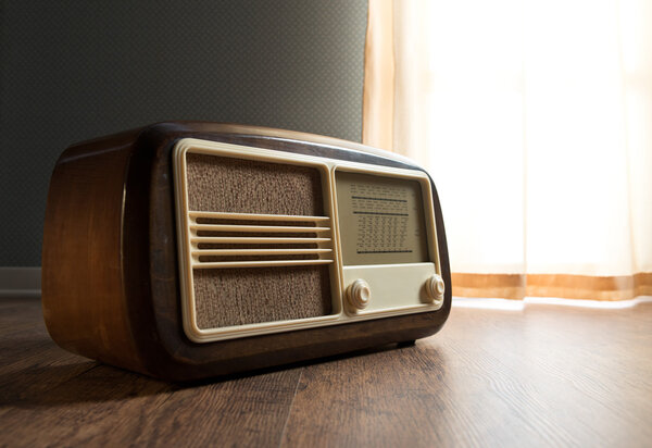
In camera coordinates, the speaker grille @ (x=258, y=241) has a depth of 104.0 cm.
A ruler laid along the vintage radio @ (x=238, y=249) would read about 50.5 cm.
The distance between the lens and the radio front panel @ (x=299, y=240) is 108.7 cm.
